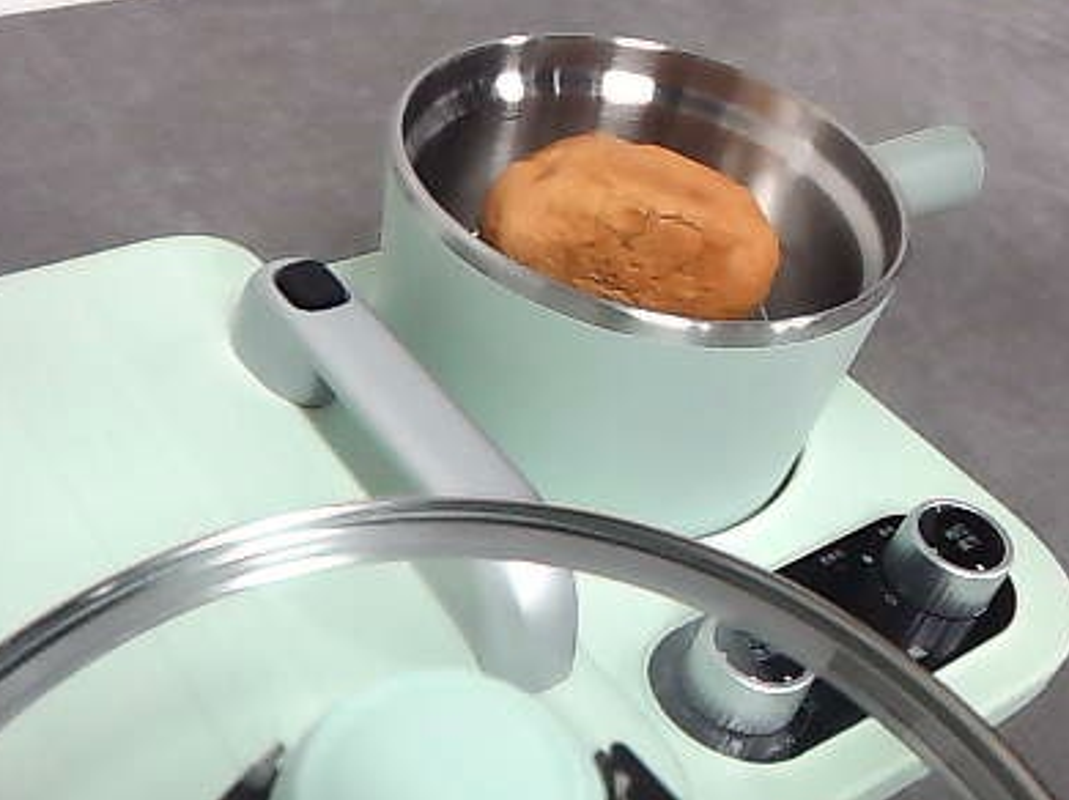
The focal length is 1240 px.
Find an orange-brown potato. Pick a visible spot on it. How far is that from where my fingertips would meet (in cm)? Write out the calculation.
Where the fingertips would meet: at (449, 796), depth: about 12.3 cm
Orange-brown potato: at (629, 226), depth: about 36.4 cm
Forward = object depth - fingertip depth = 36.4 - 12.3 = 24.1 cm
Right of the fingertips: about 5.4 cm
Down from the fingertips: about -10.9 cm
Straight-line distance = sqrt(forward^2 + right^2 + down^2) = sqrt(24.1^2 + 5.4^2 + (-10.9)^2) = 27.0 cm
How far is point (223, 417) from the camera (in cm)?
35.2
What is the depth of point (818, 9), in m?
0.806
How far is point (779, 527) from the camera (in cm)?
39.7
